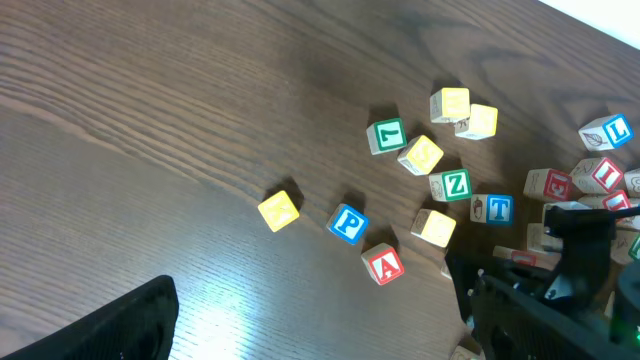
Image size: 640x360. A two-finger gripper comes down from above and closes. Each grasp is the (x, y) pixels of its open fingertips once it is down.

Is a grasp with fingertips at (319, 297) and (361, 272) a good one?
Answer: No

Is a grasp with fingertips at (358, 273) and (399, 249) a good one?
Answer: Yes

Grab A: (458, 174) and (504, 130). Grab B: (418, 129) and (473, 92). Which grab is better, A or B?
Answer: B

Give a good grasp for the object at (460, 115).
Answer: [[426, 137], [473, 93]]

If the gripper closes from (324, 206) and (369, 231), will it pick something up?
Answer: Yes

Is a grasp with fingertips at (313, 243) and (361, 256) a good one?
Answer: No

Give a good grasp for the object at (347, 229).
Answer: [[323, 209], [366, 235]]

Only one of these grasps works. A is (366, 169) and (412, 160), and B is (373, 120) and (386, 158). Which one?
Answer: B

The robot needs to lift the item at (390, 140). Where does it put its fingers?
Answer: [[360, 143], [406, 133]]

